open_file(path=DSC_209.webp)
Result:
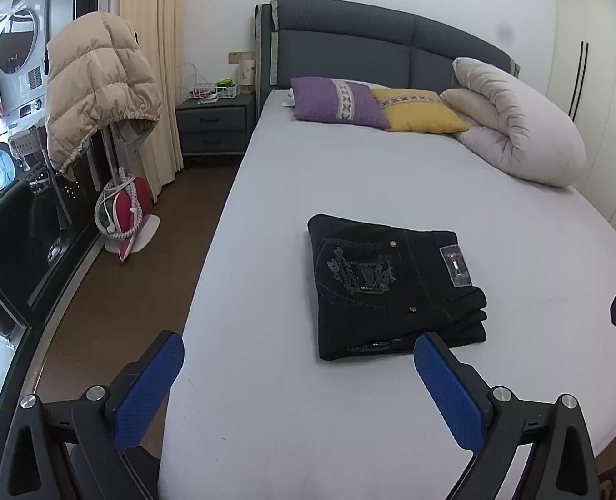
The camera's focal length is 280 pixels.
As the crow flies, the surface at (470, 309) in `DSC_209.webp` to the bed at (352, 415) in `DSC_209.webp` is 28 centimeters.
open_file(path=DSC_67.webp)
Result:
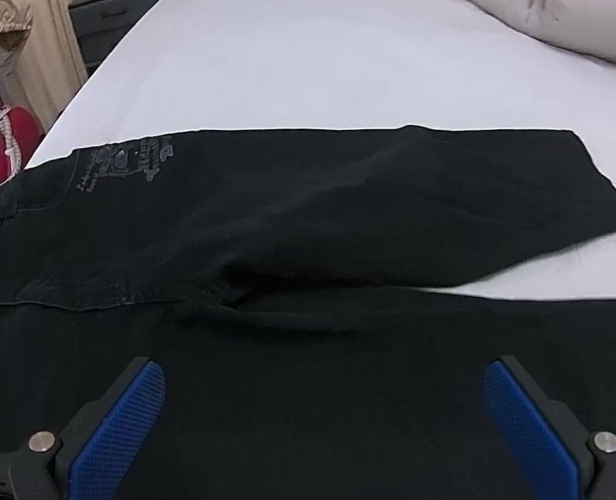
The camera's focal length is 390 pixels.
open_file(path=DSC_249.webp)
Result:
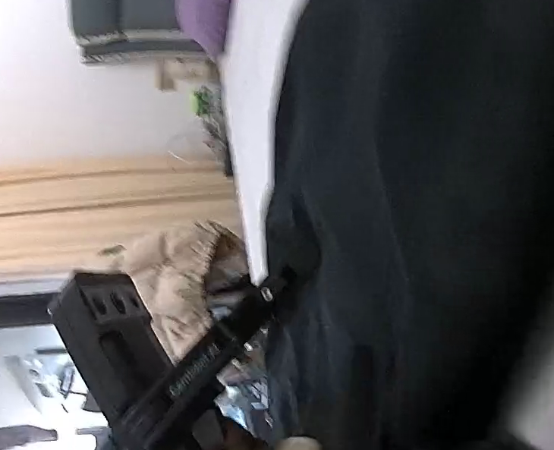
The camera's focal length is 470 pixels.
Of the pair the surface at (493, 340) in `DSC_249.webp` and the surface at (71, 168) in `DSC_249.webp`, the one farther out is the surface at (71, 168) in `DSC_249.webp`.
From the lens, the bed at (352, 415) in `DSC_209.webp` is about 35 centimeters away.
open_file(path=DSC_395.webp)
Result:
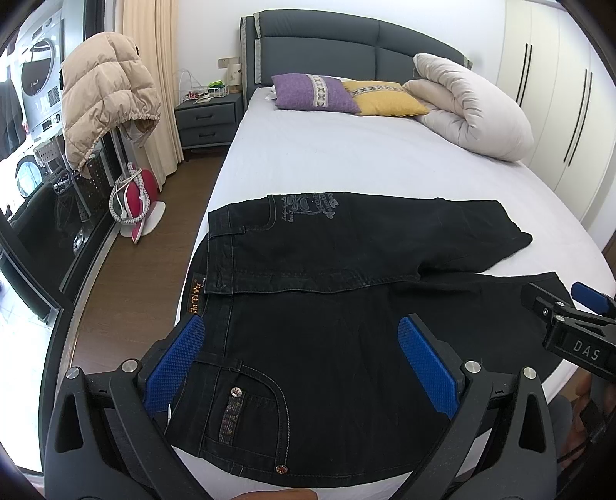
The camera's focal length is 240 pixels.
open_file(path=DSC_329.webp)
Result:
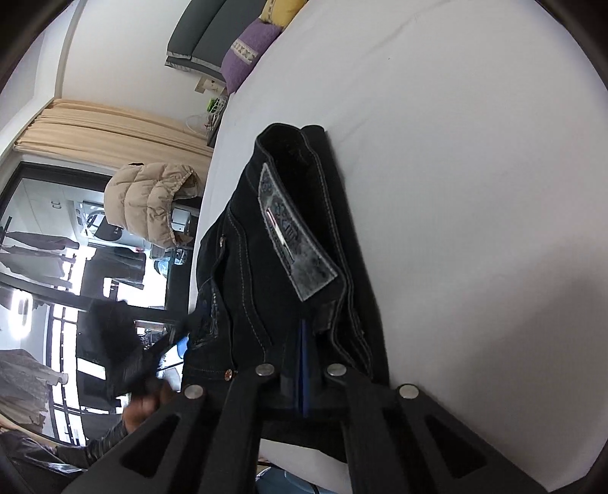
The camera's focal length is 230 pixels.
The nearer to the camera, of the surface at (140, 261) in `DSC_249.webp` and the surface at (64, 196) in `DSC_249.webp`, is the surface at (140, 261) in `DSC_249.webp`.
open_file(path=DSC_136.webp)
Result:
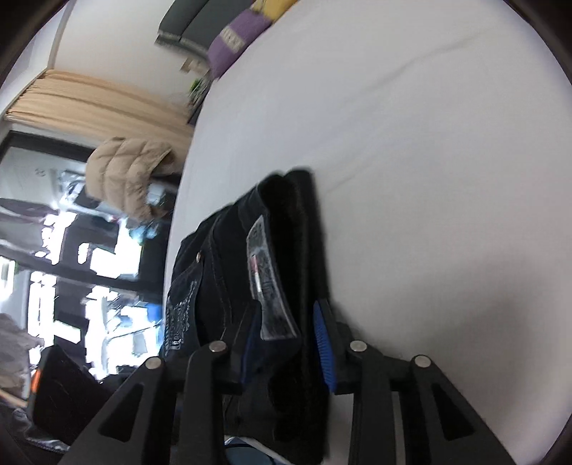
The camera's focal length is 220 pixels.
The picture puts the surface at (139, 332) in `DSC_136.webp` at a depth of 195 centimeters.
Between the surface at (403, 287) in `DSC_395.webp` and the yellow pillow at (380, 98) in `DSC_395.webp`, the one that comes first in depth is the surface at (403, 287) in `DSC_395.webp`.
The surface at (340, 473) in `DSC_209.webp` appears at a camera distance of 29 centimeters.
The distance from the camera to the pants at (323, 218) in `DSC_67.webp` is 30 centimeters.
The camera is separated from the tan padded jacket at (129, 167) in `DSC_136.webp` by 103 centimeters.
